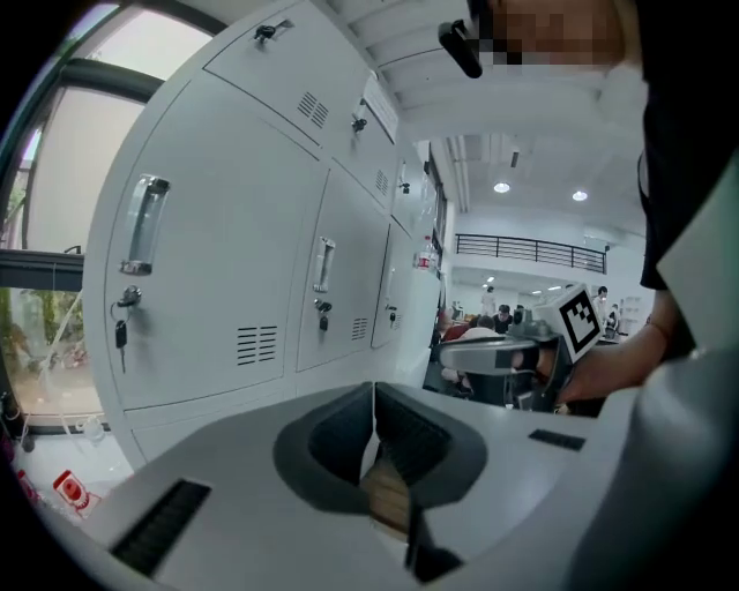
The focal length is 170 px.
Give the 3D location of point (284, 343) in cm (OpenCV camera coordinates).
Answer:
(-15.6, 8.7, 29.1)

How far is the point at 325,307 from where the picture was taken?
33.3cm

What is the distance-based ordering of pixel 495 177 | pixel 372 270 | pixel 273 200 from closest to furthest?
1. pixel 273 200
2. pixel 372 270
3. pixel 495 177

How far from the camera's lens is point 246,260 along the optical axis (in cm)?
21.7

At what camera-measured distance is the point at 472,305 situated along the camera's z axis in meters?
5.171

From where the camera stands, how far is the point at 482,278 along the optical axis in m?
5.214

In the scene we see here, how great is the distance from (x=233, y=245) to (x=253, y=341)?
0.480ft

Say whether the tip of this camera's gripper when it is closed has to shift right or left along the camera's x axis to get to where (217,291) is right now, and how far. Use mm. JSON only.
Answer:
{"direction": "left", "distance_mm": 211}

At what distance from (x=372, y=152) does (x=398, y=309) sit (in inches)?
23.26

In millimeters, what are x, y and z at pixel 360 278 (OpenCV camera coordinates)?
(-27, -45, 470)

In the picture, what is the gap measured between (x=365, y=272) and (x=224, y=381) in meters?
0.398

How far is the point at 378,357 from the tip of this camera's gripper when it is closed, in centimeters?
56.3

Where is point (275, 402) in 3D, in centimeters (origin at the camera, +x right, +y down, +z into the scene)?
(-18.2, 20.5, 27.8)

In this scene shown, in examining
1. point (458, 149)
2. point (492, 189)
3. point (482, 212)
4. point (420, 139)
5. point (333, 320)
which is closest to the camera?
point (333, 320)

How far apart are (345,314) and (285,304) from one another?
0.174 metres

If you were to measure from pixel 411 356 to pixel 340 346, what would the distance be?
58.0 centimetres

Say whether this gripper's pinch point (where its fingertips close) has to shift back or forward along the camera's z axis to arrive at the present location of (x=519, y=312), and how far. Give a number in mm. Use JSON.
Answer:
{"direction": "forward", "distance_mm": 79}

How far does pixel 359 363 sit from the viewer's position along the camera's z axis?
528mm

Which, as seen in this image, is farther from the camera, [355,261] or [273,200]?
[355,261]

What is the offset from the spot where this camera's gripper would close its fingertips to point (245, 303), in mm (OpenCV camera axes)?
(-192, -42, 114)

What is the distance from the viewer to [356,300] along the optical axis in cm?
46.6

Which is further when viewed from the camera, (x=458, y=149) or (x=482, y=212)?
(x=482, y=212)

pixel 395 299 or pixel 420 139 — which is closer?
pixel 395 299

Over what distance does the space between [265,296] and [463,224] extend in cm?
673.3

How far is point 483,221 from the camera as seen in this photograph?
514.1 cm

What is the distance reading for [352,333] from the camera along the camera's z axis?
47.3 centimetres

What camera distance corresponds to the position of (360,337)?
1.681ft
